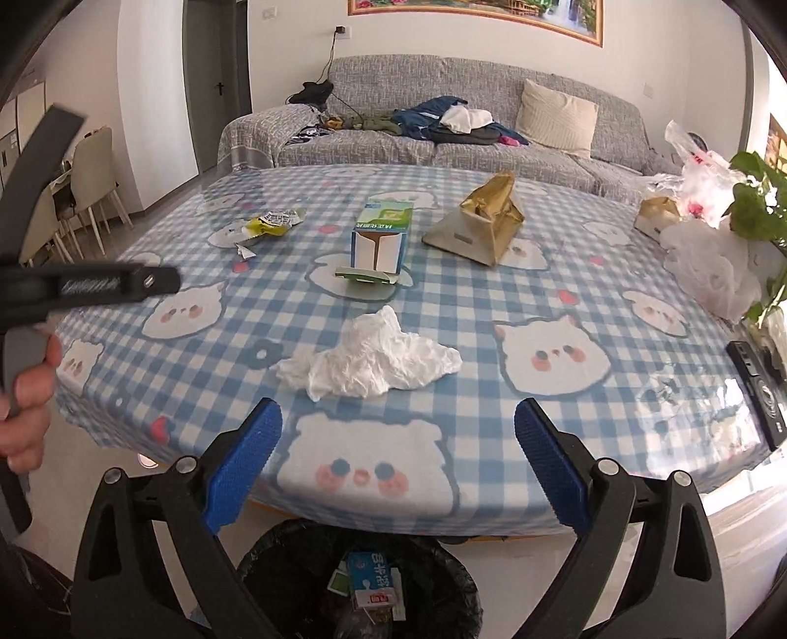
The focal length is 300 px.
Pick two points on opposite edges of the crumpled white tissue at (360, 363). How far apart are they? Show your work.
Actual span ≈ 10.0 cm
Opposite edges: (293, 389), (428, 337)
Apparent span = √((428 - 293)² + (389 - 337)²) = 145 px
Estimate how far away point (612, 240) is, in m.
0.383
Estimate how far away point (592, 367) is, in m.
0.207
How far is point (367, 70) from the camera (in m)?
1.252
